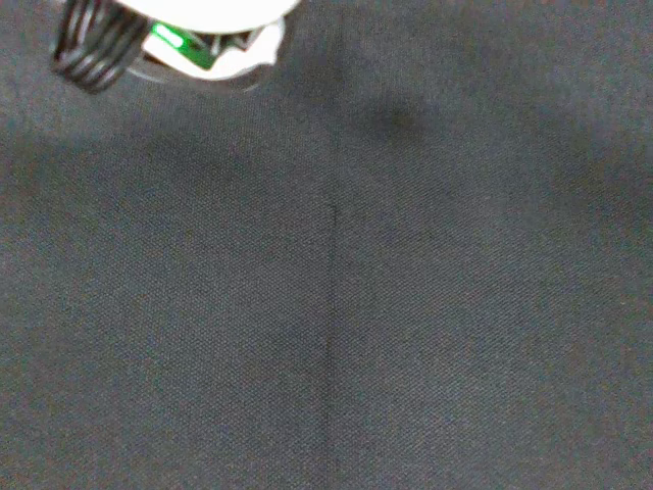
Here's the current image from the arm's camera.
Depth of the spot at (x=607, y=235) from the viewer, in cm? It's 19.0 centimeters away.
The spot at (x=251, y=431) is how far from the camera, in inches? Roughly 6.1 inches.
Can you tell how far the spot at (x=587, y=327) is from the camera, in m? Depth: 0.179 meters.
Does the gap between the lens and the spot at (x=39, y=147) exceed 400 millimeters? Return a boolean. False
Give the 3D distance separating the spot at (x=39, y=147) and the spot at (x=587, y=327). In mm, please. Approximately 160 millimeters.
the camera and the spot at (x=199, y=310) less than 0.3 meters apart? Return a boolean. True
